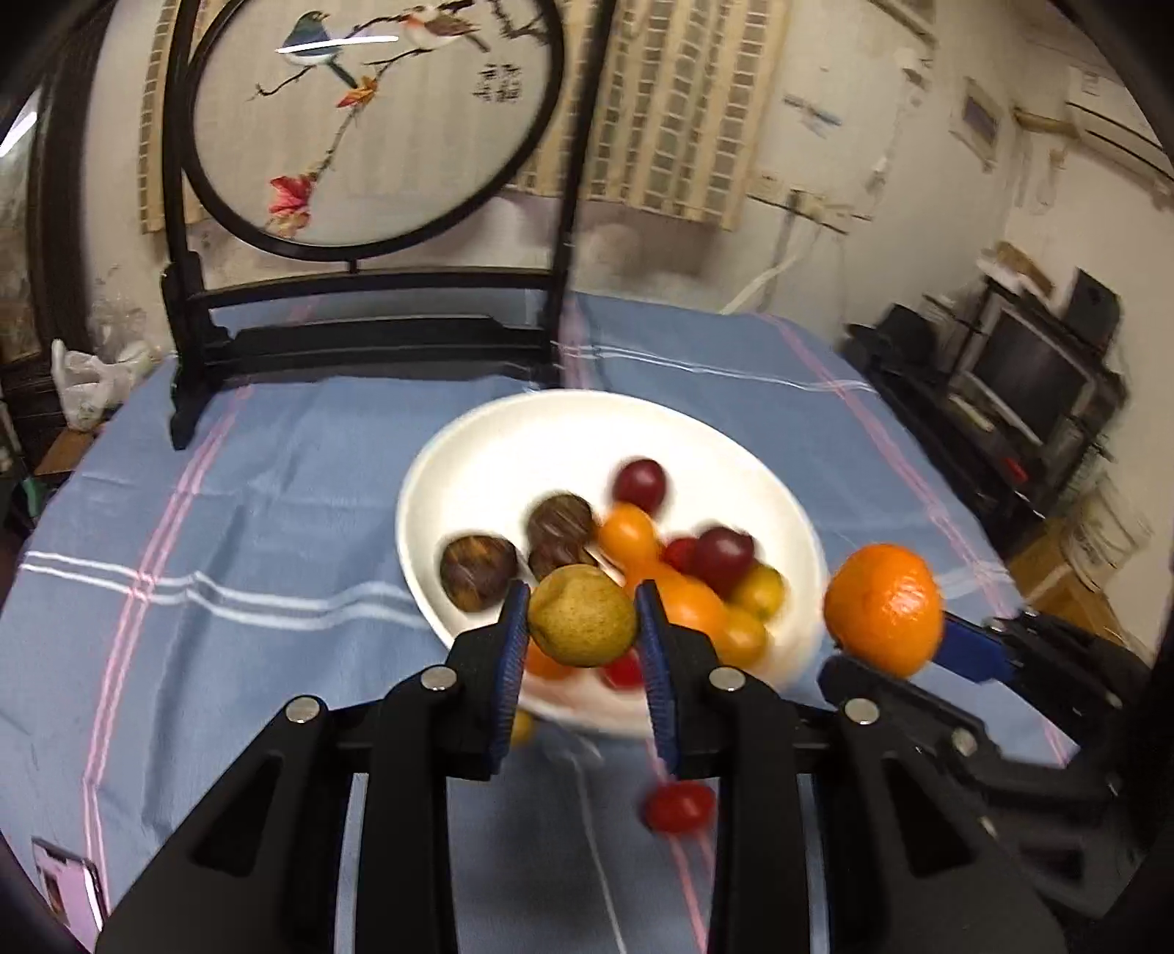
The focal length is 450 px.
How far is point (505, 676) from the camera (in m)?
0.08
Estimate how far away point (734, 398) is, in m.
0.45
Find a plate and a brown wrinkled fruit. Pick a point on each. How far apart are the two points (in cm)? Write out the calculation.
Plate: at (511, 452), depth ≈ 31.0 cm
Brown wrinkled fruit: at (478, 564), depth ≈ 21.4 cm
Difference in the image plane ≈ 6.1 cm
Depth difference = 31.0 − 21.4 = 9.6 cm
Total distance = √(difference in the image plane² + depth difference²) = √(6.1² + 9.6²) = 11.4 cm
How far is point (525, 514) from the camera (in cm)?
28.2
